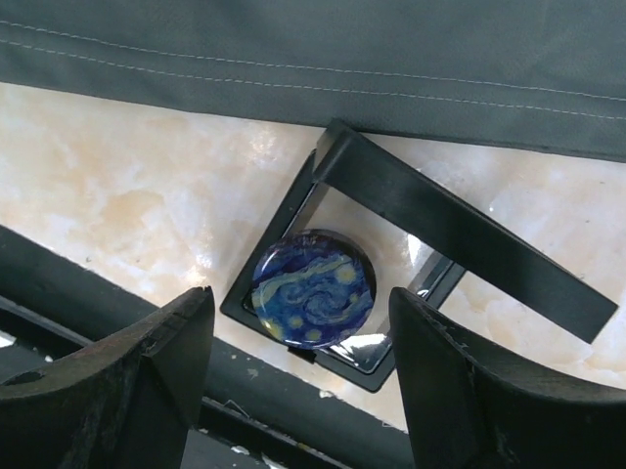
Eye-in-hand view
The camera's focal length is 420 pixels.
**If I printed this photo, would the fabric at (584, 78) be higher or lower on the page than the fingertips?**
In the photo, the fabric at (584, 78) appears higher than the fingertips.

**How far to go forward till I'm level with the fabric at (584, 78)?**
The fingertips would come level with the fabric at (584, 78) after a forward move of 5.1 cm.

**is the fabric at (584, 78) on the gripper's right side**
Yep.

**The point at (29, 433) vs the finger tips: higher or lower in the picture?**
The point at (29, 433) is lower in the picture.

